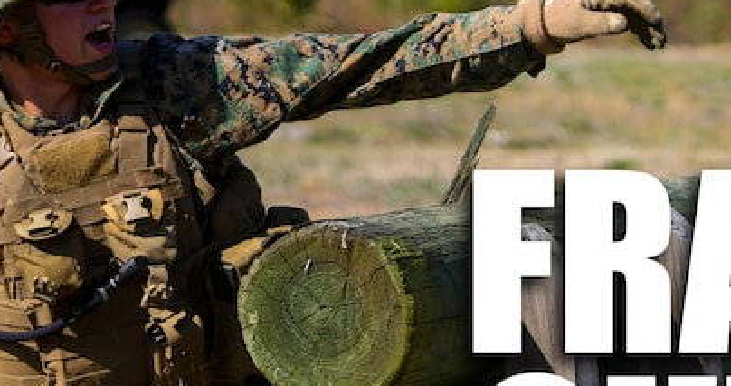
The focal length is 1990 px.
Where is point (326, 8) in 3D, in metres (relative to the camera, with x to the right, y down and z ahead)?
(-0.52, -2.48, 26.84)

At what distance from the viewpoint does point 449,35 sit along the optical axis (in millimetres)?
4404

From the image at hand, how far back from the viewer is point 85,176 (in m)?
4.40

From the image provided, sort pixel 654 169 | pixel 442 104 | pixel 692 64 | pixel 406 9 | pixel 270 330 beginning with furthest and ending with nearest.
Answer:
pixel 406 9
pixel 692 64
pixel 442 104
pixel 654 169
pixel 270 330

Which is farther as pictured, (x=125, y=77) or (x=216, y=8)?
(x=216, y=8)

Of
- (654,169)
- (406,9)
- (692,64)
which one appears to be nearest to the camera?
(654,169)

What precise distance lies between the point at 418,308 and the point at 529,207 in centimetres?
56

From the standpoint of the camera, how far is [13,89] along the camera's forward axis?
15.1 ft

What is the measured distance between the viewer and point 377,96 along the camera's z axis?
14.9 feet

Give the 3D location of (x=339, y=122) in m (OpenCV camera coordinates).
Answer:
(-0.23, -0.63, 17.83)

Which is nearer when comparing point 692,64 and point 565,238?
point 565,238

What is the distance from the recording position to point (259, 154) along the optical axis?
15448mm

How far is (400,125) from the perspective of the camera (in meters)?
17.6

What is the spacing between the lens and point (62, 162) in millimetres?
4387

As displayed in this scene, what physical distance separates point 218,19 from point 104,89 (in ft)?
75.1

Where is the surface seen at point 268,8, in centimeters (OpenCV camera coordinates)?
(-131, -249, 2688)

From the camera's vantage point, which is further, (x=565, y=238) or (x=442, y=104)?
(x=442, y=104)

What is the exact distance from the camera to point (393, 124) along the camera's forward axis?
17683 millimetres

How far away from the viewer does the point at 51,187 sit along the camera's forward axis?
4.40 m

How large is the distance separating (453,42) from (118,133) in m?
0.77

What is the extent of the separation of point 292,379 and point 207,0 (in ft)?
78.2

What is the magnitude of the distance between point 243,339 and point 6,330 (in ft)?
1.83

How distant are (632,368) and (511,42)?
2.49 feet
